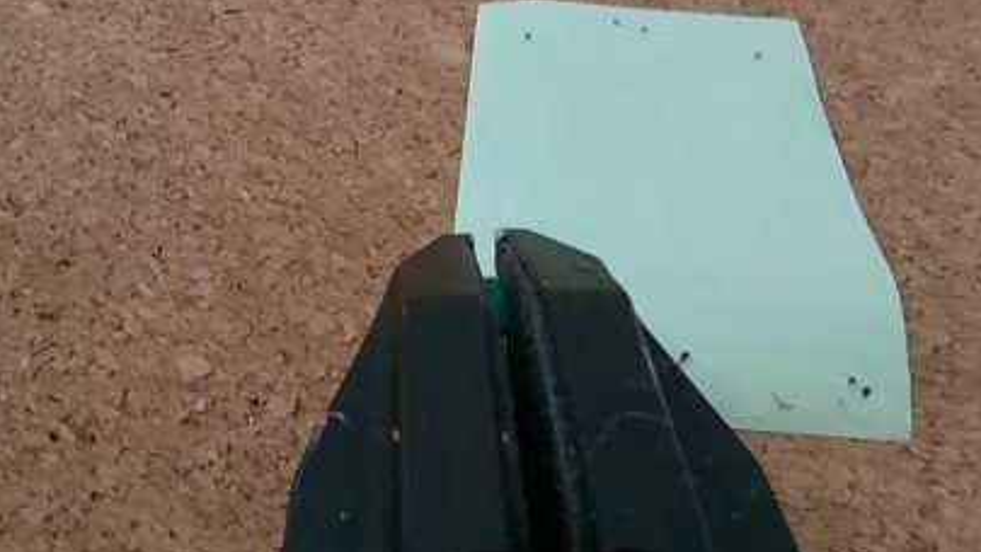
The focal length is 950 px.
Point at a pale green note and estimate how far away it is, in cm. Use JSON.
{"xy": [657, 141], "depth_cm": 13.5}
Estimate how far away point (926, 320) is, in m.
0.114
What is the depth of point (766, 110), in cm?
14.0
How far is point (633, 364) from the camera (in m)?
0.072
